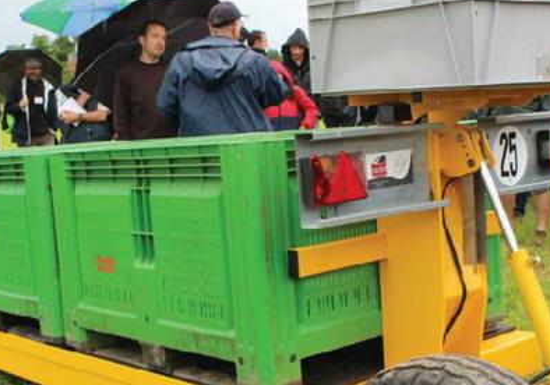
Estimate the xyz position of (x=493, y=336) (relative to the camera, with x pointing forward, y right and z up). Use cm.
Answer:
(416, 97, -64)

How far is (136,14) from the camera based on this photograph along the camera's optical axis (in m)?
7.46

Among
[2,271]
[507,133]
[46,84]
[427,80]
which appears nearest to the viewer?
[427,80]

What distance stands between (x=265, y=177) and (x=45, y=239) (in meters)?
1.43

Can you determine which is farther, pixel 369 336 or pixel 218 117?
pixel 218 117

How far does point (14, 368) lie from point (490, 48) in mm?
2914

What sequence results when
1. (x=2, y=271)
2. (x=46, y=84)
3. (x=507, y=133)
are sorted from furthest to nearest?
1. (x=46, y=84)
2. (x=2, y=271)
3. (x=507, y=133)

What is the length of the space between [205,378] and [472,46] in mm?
1623

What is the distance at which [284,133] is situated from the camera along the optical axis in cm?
361

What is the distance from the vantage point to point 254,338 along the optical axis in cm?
330

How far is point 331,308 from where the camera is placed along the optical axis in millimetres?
3516

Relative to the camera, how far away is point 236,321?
3.36m

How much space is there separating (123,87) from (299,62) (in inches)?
181

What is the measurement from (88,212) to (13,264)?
0.80 meters

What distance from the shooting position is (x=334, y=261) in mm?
3393

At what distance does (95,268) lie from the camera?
3995mm

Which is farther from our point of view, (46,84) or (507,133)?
(46,84)

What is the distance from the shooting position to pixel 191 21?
7576mm

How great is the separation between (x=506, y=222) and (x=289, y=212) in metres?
0.74

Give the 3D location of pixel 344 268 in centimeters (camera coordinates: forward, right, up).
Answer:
(351, 26, -28)

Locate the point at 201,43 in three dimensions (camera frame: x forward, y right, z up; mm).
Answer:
(5041, -387, 780)

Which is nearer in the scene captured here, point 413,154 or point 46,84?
point 413,154

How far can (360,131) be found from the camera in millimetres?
3035
